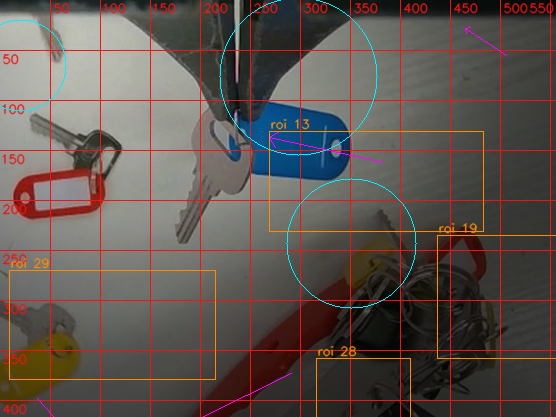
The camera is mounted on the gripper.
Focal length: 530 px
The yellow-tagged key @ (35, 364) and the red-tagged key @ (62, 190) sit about 3 inches from each other.
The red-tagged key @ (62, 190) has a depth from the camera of 10 inches.
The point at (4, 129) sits 10 inches from the camera.
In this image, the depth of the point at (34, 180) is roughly 10 inches.
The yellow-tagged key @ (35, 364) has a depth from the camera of 10 inches.
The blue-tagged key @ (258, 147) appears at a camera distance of 6 inches.
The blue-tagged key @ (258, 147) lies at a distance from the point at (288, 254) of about 4 inches.
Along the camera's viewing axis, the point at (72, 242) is 10 inches out.
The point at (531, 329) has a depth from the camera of 9 inches.
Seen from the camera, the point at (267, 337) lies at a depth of 9 inches.
